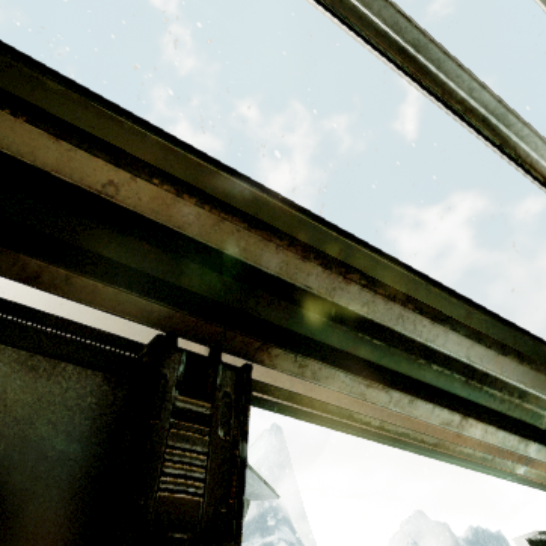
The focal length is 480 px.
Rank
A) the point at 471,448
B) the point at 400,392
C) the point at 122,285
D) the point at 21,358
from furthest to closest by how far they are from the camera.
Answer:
the point at 471,448 > the point at 400,392 > the point at 122,285 > the point at 21,358

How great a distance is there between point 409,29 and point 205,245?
3.20 feet

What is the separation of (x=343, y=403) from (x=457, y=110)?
116cm

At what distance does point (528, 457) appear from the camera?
2.28 m

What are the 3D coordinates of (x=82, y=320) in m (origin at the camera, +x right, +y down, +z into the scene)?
(-0.52, 0.13, 1.39)

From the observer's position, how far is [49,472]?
3.90 ft

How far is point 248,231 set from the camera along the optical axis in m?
1.52

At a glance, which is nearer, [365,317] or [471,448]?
[365,317]

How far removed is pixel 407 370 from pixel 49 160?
4.68 feet

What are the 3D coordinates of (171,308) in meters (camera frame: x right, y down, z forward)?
(-0.30, 0.10, 1.47)

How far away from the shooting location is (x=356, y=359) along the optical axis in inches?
69.8

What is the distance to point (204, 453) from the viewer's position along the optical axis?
129 centimetres

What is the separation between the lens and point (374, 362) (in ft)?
5.93

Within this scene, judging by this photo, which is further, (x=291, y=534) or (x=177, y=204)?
(x=291, y=534)

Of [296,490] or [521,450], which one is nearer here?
[521,450]

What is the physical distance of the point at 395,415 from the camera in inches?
74.8

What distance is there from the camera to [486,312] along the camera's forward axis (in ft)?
6.50

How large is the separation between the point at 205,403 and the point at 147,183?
2.08 ft

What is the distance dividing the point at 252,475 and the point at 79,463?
1.22 meters

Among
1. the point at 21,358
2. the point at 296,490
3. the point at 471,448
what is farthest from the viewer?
the point at 296,490

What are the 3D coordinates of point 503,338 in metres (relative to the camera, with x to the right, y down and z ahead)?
(1.01, 0.29, 2.05)

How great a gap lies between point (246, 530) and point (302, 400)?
2652 inches

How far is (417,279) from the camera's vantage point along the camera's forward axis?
1808 millimetres
